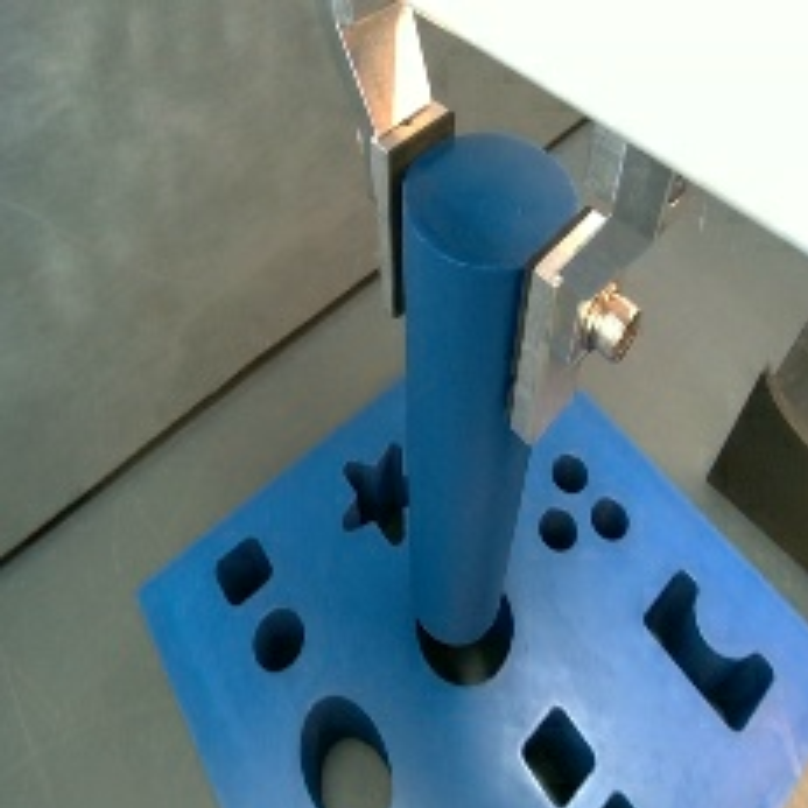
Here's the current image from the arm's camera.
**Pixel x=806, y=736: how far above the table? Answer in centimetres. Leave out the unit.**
4.9

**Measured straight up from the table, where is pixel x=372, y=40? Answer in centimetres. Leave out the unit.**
22.1

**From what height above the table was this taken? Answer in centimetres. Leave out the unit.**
27.6

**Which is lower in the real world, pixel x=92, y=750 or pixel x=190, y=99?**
pixel x=92, y=750

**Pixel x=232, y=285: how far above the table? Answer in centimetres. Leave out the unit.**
3.7

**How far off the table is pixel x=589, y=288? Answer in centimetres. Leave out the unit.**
20.2

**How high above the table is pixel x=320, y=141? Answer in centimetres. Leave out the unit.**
6.7

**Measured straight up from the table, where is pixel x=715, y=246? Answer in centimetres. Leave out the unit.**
0.0

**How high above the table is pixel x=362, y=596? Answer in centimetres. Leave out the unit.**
4.9

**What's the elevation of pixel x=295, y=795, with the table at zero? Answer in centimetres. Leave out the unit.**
4.9

